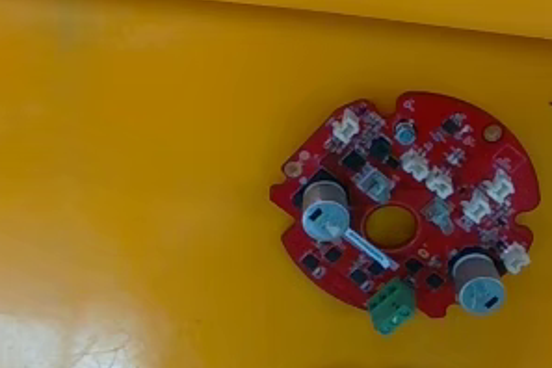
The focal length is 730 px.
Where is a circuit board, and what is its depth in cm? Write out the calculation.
Position in the image: (458, 175)
Edges: (276, 184), (516, 216)
Span in the image = √((516 − 276)² + (216 − 184)²) = 242 px
True span ≈ 8.6 cm
Distance from the camera = focal length × true span ÷ span in the image = 730 × 8.6 ÷ 242 = 25.9 cm
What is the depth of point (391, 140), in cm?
25.1
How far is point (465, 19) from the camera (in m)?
0.187
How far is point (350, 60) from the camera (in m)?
0.254
